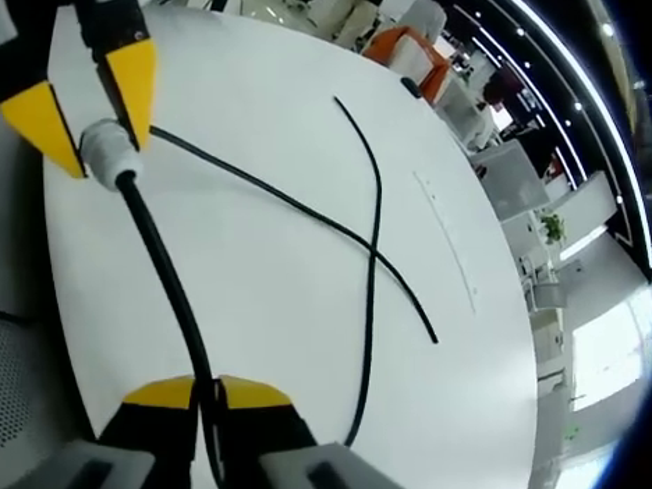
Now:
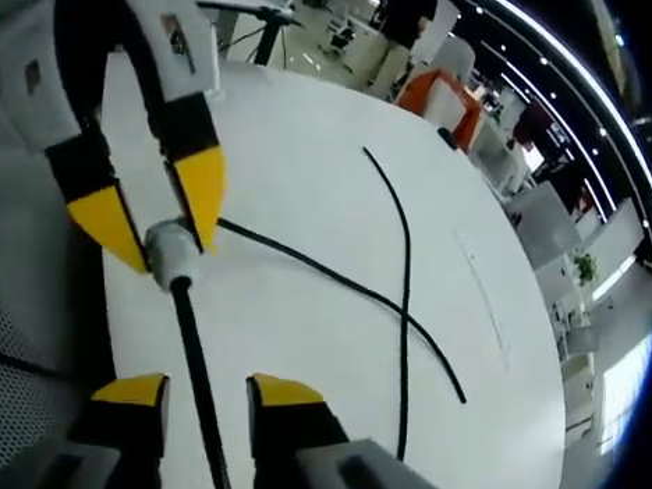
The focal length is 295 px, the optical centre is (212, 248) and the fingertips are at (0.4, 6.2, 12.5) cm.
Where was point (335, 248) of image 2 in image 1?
[297, 177]
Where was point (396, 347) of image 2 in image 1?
[362, 283]
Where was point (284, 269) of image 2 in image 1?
[240, 194]
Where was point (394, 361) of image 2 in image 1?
[360, 297]
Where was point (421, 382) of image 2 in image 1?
[389, 319]
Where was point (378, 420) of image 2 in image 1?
[342, 357]
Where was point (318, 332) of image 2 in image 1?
[277, 260]
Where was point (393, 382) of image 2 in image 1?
[357, 319]
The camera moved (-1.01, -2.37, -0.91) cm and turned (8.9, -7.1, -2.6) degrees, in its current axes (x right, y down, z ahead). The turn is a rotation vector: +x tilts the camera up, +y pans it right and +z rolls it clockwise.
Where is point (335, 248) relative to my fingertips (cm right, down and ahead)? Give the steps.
Same point in image 1: (297, 177)
Lens distortion: too large to triangulate
Estimated depth: about 30.0 cm
Right of the camera: about 13.3 cm
Down from the camera: about 0.0 cm
Offset = (right, down, depth) - fingertips = (13.3, 0.0, 30.0) - (0.4, 6.2, 12.5) = (12.9, -6.2, 17.5) cm
Between the fingers? no
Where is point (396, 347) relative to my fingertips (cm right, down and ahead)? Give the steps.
Same point in image 1: (362, 283)
Lens distortion: too large to triangulate
Estimated depth: about 24.9 cm
Right of the camera: about 19.1 cm
Down from the camera: about 10.2 cm
Offset = (right, down, depth) - fingertips = (19.1, 10.2, 24.9) - (0.4, 6.2, 12.5) = (18.7, 4.0, 12.4) cm
Between the fingers? no
